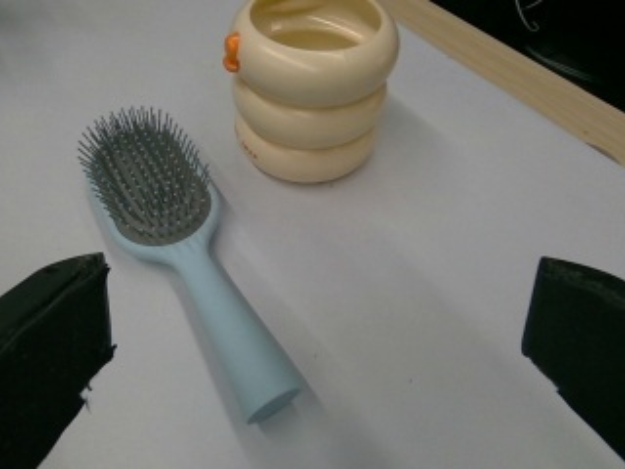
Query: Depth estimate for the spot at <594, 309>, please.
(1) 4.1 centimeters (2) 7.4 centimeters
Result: (2) 7.4 centimeters
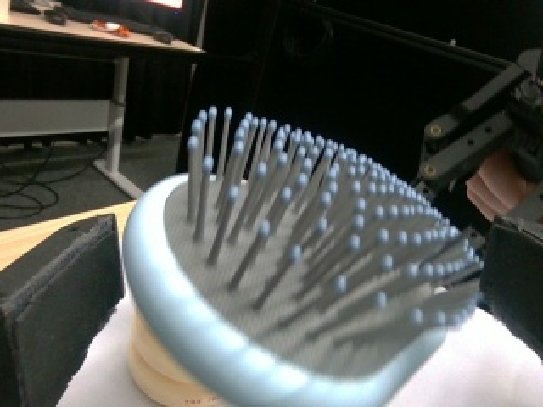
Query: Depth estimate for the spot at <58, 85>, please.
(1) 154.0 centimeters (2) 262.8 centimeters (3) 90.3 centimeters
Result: (1) 154.0 centimeters
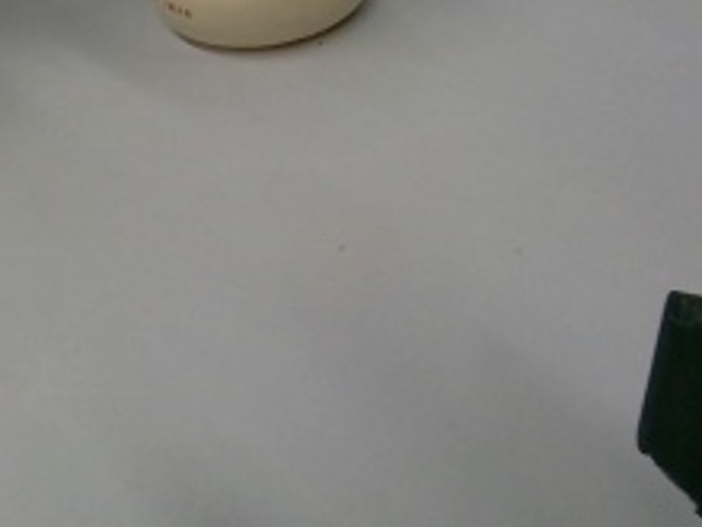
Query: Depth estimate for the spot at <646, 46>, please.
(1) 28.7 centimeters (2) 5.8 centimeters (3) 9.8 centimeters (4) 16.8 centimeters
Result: (1) 28.7 centimeters
